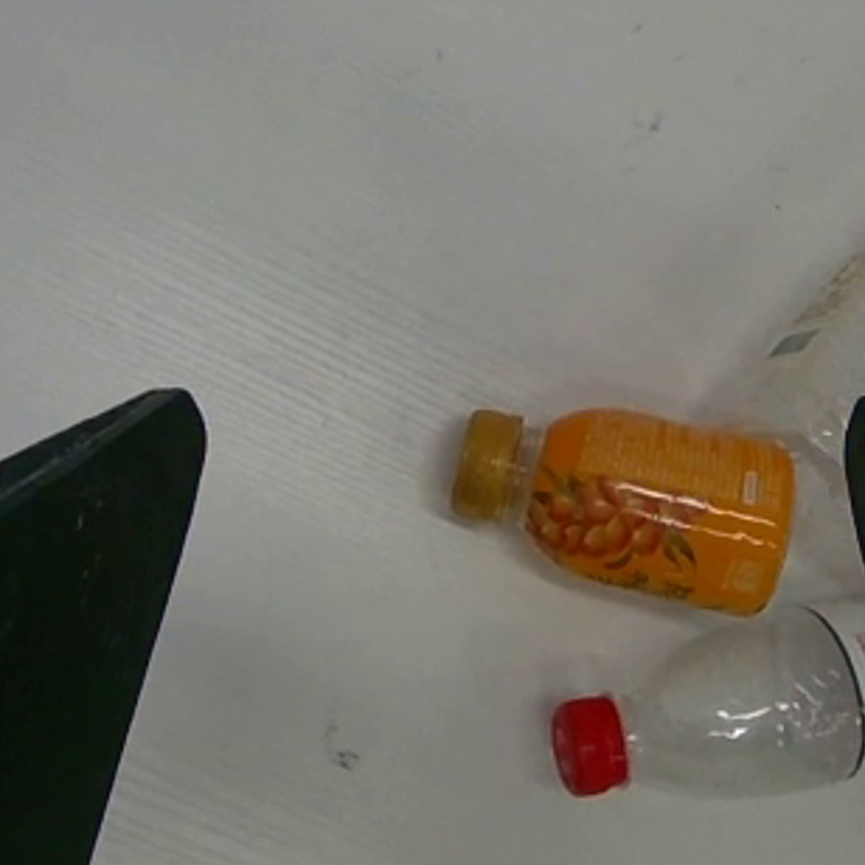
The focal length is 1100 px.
> If you wanted to hide one of these under the other, which would go on top, the red cap at column 585, row 723 or the orange bottle at column 641, row 504?
the orange bottle
> With y measured downward from the top of the image, whose center has the higher y number, the orange bottle at column 641, row 504 or the red cap at column 585, row 723?
the red cap
> Trimming one side off the image so that the orange bottle at column 641, row 504 stays in, which side goes, the left or right?
left
> If the length of the orange bottle at column 641, row 504 is found by multiplying the length of the red cap at column 585, row 723 by some factor, would a factor smaller than 1 be wrong?
yes
> Where would you grab the red cap at column 585, row 723, its right or left side, to pull it in toward the middle of the image?
left
